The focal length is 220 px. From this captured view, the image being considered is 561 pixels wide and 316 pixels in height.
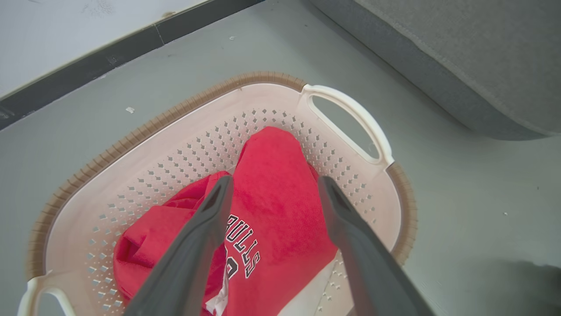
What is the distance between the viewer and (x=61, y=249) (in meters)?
0.170

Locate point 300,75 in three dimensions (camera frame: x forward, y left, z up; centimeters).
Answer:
(43.6, -4.3, 15.6)

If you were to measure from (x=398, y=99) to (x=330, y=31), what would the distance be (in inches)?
8.72

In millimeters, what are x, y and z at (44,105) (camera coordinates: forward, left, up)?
(380, 434, 90)

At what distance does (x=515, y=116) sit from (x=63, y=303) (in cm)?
51.7

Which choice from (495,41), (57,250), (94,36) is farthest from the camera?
(94,36)

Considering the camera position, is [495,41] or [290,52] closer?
[495,41]

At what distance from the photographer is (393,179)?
0.623 feet

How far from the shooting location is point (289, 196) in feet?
0.768

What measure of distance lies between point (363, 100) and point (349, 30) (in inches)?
5.79

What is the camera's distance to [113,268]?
21.0 cm

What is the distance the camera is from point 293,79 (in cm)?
22.2

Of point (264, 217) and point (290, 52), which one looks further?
point (290, 52)

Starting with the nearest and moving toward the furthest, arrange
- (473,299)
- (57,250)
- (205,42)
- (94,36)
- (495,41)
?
(57,250) < (495,41) < (473,299) < (94,36) < (205,42)

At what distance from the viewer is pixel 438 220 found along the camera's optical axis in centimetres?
33.3

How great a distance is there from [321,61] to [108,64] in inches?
16.58

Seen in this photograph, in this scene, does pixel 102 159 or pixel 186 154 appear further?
pixel 186 154

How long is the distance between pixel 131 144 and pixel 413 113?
17.91 inches

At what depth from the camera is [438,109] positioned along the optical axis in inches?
16.49

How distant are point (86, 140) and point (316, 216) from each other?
1.304 ft

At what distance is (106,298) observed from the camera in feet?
0.618

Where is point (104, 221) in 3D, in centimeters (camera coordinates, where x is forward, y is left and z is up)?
(21.0, 17.4, -6.8)

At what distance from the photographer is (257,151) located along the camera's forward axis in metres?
0.238
